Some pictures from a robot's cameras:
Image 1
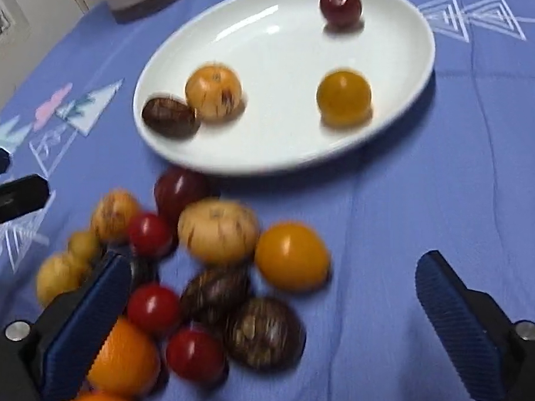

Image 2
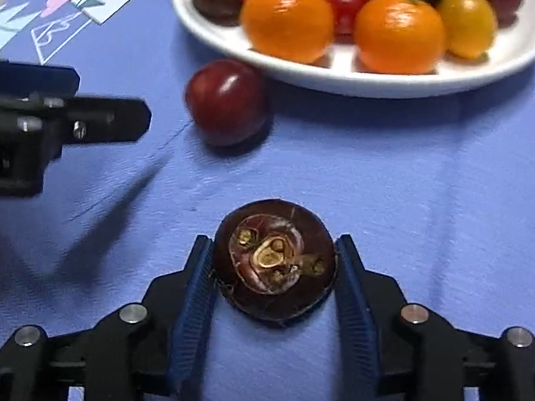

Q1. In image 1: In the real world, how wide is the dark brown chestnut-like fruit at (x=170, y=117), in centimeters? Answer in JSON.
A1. {"estimate_cm": 3.0}

